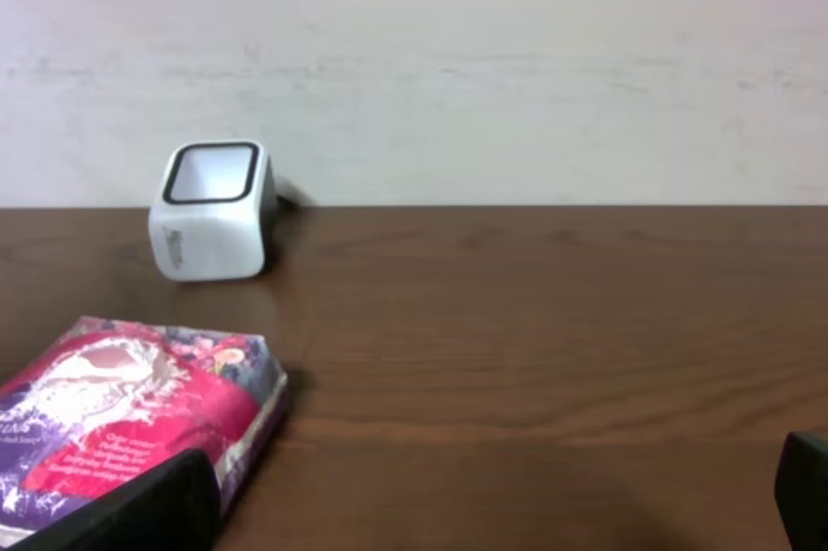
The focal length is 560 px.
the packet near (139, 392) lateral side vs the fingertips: left
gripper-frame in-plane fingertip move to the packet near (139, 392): 0.164 m to the left, 0.081 m down
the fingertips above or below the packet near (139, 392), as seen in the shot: below
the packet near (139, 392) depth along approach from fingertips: 0.143 m
